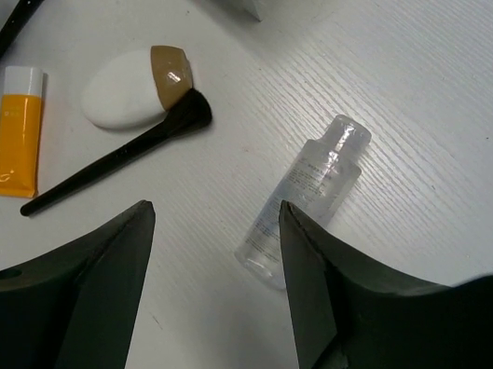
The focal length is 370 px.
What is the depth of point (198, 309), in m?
0.276
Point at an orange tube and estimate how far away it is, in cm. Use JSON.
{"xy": [17, 159], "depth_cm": 31.9}
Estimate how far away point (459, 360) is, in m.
0.039
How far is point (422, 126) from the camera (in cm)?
25.0
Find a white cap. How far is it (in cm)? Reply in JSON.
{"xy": [22, 79], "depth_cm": 32.2}
